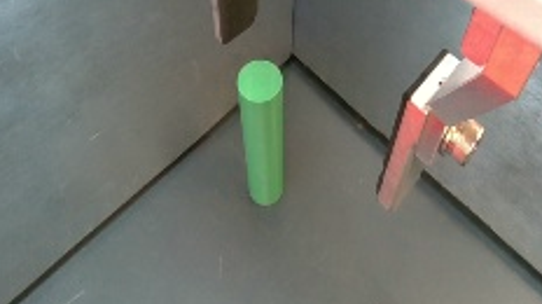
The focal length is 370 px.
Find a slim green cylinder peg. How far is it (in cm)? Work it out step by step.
Position in the image: (260, 83)
Edge pixels: (244, 133), (281, 133)
Size in the image = 281 − 244 = 37 px
True size ≈ 2.8 cm
Depth = focal length × true size ÷ size in the image = 370 × 2.8 ÷ 37 = 28.0 cm
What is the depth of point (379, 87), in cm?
35.5
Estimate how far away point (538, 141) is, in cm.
28.9
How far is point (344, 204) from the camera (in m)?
0.331
